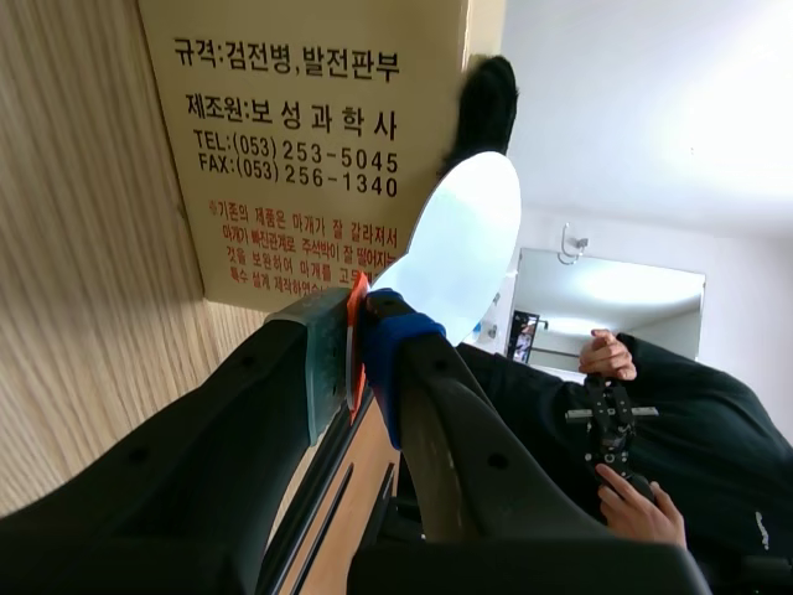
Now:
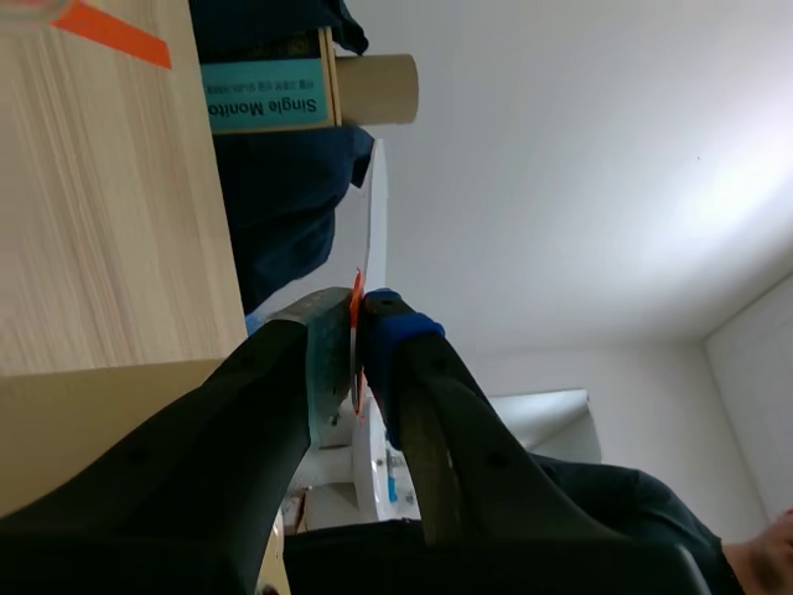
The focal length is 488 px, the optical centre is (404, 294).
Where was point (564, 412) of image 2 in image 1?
[672, 294]
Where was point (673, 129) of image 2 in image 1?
out of view
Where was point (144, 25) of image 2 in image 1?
out of view
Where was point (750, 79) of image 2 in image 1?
out of view
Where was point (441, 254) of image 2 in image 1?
[601, 79]
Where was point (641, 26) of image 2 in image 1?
out of view
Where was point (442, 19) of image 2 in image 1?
out of view
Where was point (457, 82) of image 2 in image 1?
out of view
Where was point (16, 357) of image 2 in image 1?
out of view
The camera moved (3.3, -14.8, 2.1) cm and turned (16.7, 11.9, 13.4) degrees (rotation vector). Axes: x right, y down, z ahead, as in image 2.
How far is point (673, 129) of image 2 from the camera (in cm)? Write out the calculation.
Same point in image 1: out of view, so can't triangulate
Estimated depth ≈ 124.4 cm
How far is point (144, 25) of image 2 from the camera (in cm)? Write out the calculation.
Same point in image 1: out of view, so can't triangulate
Estimated depth ≈ 33.6 cm
